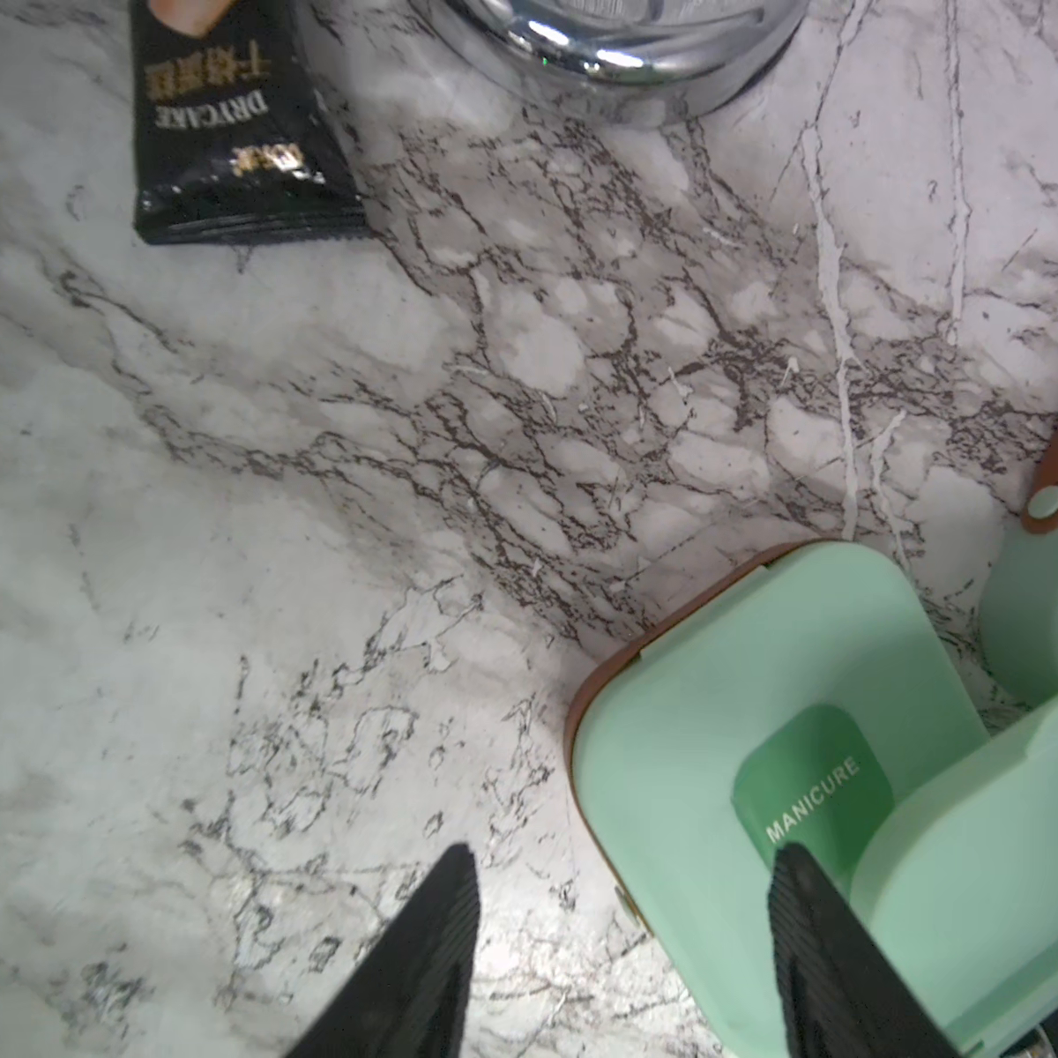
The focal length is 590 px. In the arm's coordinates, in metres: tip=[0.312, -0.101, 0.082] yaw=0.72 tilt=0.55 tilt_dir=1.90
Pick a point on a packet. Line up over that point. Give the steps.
Packet: pixel (236, 136)
Spot straight below the gripper: (559, 759)
Error right in the image ≈ -0.075 m
Error up in the image ≈ 0.140 m
Image right, in the arm's axes = (cos(yaw), sin(yaw)) = (cos(0.72), sin(0.72)) = (0.752, 0.659)
Image up, in the arm's axes = (-sin(yaw), cos(yaw)) = (-0.659, 0.752)
Move = error right * image right + error up * image up = -0.075 * (0.752, 0.659) + 0.140 * (-0.659, 0.752) = (-0.149, 0.056) m
Target = tip + move = (0.312, -0.101) + (-0.149, 0.056) = (0.163, -0.045) m
Distance to move = sqrt((-0.149)^2 + 0.056^2) = 0.159 m
Lined up to begin with (within 0.02 m)? 0.159 >= 0.02, so no
